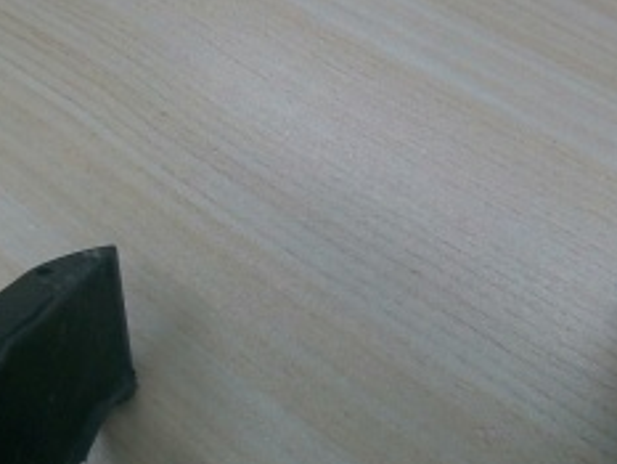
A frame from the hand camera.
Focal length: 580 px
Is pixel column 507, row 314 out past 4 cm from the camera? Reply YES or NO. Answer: YES
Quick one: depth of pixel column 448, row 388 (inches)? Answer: around 3.7 in
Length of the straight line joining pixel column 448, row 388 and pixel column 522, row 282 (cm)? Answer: around 2.4 cm
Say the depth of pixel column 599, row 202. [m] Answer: around 0.108 m
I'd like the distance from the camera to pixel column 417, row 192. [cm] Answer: around 11.2 cm
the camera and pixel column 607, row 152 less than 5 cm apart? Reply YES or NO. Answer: NO
